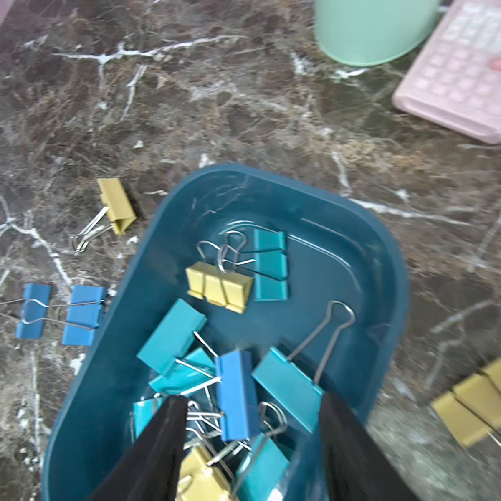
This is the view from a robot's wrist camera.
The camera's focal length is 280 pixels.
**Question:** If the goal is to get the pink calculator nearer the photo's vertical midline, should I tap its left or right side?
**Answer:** Right.

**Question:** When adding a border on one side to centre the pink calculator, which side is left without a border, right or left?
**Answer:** Left.

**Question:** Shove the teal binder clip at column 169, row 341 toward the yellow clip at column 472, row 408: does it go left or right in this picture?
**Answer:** Right.

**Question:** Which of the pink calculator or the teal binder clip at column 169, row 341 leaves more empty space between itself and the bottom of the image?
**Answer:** The pink calculator.

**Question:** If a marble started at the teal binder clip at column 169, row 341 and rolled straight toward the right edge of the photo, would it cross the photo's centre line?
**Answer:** Yes.

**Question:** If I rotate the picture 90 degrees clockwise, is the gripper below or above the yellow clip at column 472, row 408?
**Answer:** Above.

